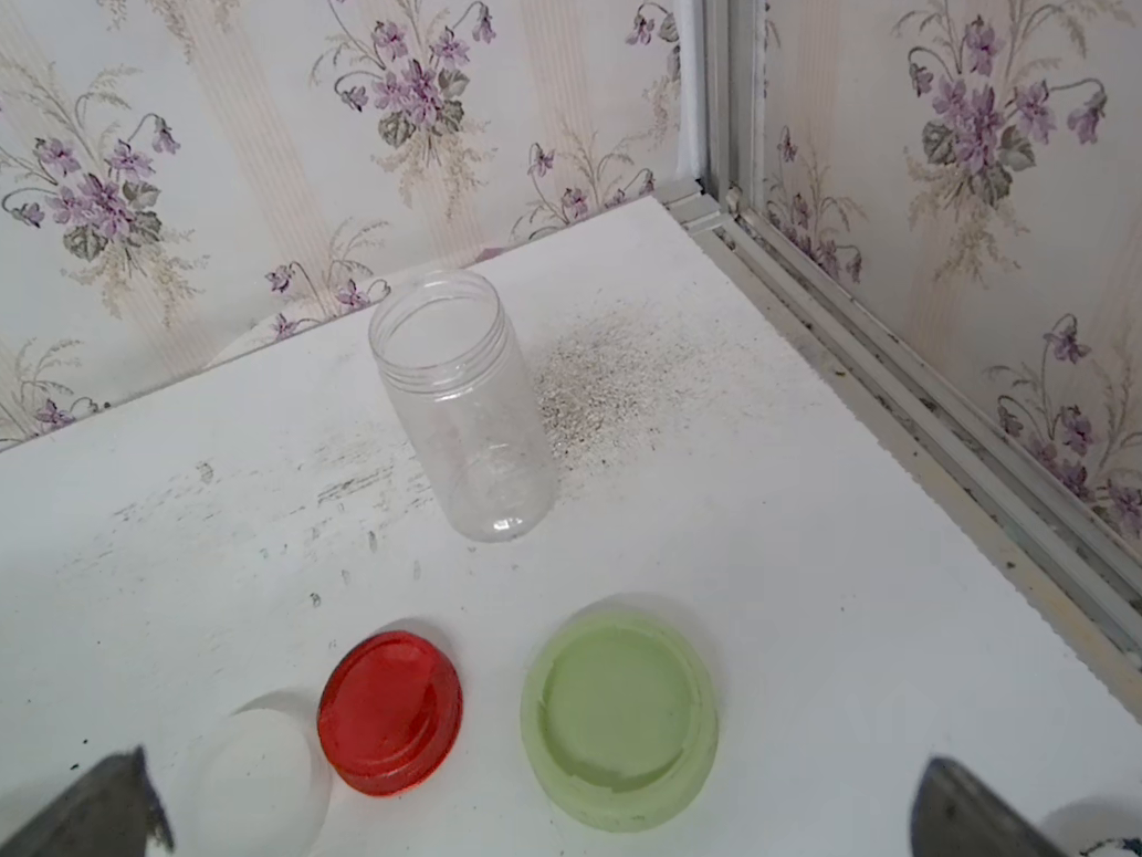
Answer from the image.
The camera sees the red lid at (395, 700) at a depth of 32.5cm.
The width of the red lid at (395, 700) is 6.4cm.
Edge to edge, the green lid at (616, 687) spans 7.9cm.
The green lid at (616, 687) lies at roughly 31.6cm from the camera.
